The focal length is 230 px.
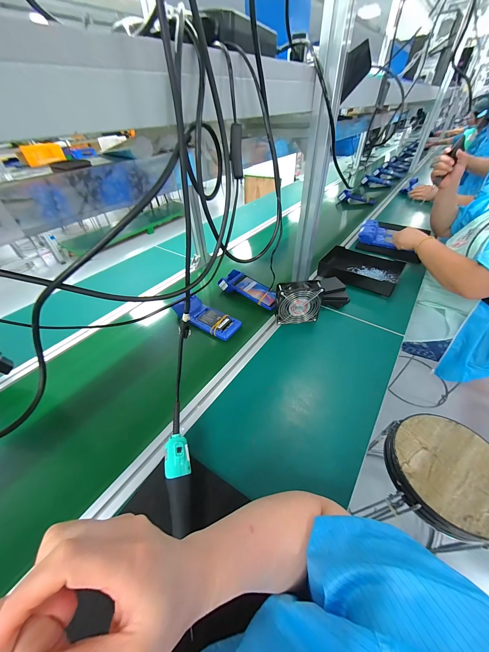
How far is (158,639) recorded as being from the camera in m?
0.129

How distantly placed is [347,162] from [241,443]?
103.91 inches

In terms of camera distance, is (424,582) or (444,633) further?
(424,582)

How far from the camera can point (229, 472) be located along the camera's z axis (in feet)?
1.277

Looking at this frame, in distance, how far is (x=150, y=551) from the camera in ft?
0.475

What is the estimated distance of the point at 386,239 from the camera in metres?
0.964

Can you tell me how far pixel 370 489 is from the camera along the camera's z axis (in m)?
0.920

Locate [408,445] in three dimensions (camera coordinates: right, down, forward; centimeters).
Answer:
(46.1, 33.6, 63.5)

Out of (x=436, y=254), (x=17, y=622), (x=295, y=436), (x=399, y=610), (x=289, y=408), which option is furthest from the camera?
(x=436, y=254)

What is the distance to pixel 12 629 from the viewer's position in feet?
0.346

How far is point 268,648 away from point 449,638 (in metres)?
0.155

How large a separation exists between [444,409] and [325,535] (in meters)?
1.355

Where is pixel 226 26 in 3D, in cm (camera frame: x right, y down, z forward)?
(-2.3, -37.0, 28.0)

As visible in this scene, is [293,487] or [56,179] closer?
[56,179]

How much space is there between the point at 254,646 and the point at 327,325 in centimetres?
59.1

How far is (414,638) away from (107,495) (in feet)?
1.366

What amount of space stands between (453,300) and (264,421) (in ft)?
2.819

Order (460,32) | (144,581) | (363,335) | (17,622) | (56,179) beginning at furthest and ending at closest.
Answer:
(460,32)
(363,335)
(56,179)
(144,581)
(17,622)

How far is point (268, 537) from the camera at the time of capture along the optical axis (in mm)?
234

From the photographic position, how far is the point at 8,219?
0.884ft

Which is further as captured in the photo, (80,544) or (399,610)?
(399,610)

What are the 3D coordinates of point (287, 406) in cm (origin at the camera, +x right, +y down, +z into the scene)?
(9.4, 17.6, 49.4)

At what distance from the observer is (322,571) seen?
0.206 metres
